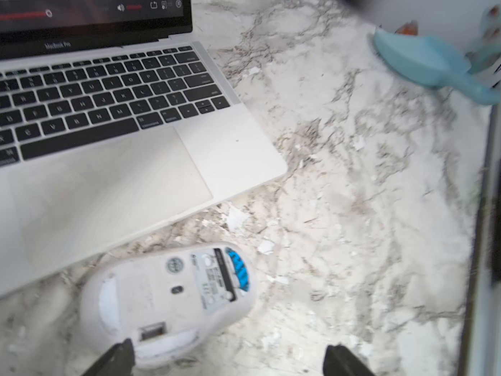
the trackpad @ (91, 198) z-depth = 0.19 meters
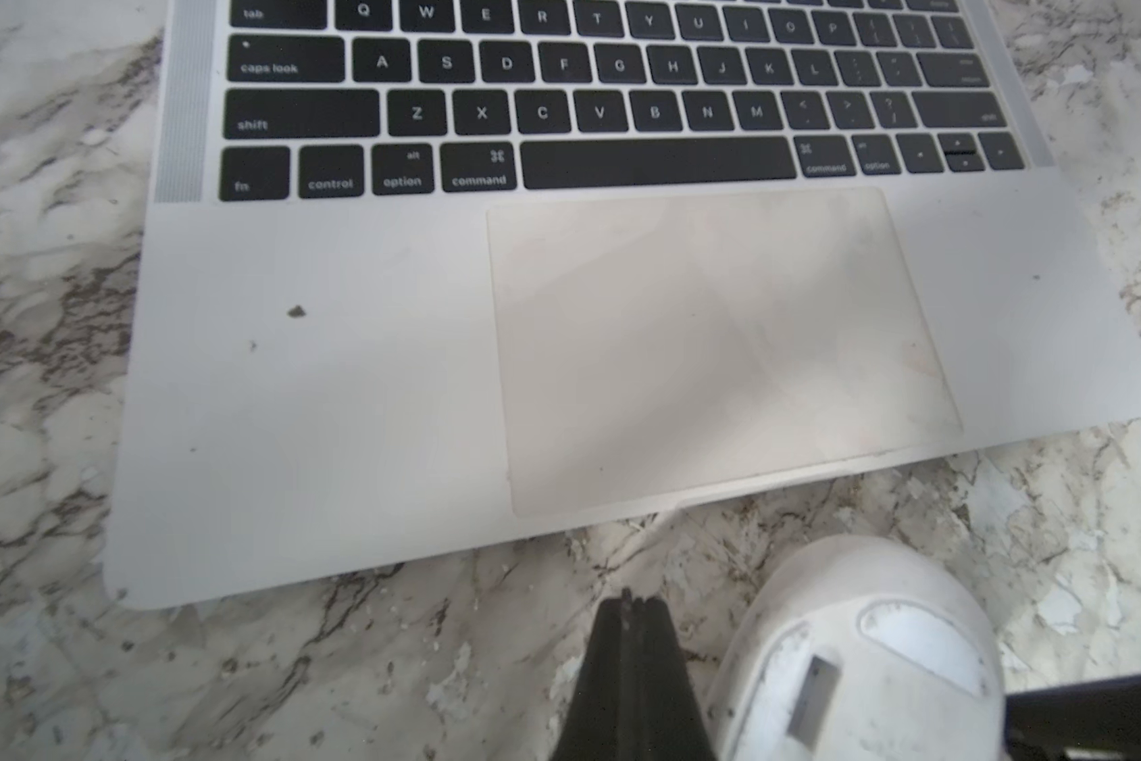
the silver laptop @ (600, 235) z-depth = 0.14 meters
